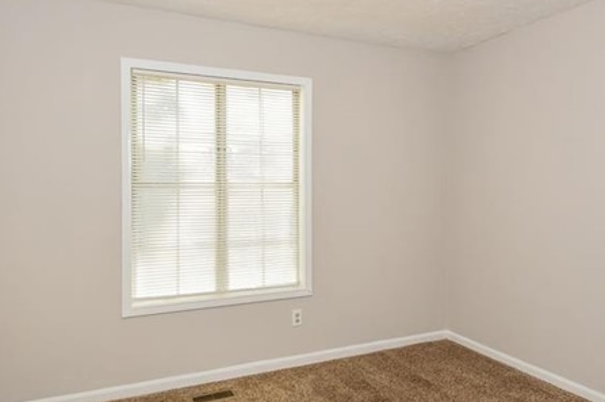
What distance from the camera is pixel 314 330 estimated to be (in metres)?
3.66

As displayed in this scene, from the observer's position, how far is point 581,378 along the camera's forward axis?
122 inches

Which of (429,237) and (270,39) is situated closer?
(270,39)

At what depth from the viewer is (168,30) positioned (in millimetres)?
3075

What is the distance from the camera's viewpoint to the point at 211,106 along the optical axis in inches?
130

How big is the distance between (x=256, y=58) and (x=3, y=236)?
2.03 m

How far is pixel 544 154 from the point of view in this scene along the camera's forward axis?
331 cm

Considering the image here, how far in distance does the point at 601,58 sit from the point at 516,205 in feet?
3.77

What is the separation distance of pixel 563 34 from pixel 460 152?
121cm

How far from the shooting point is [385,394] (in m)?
3.10

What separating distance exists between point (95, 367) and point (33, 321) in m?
0.49

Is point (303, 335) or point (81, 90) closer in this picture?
point (81, 90)

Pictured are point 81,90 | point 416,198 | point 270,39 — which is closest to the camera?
point 81,90

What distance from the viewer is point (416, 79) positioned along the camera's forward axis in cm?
402

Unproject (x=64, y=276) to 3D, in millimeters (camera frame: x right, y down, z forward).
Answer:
(-1499, 475, 2857)

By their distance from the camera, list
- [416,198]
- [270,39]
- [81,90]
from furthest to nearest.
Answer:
[416,198]
[270,39]
[81,90]

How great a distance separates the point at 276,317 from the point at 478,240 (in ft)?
5.91

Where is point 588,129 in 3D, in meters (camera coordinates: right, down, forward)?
(1.85, -0.47, 3.01)

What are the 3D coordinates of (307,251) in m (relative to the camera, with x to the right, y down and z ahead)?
(0.04, 0.39, 3.60)

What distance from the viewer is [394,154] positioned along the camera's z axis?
12.9 ft

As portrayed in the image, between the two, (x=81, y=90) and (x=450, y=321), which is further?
(x=450, y=321)

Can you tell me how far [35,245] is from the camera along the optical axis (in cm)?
277

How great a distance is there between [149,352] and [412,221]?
2.36 meters
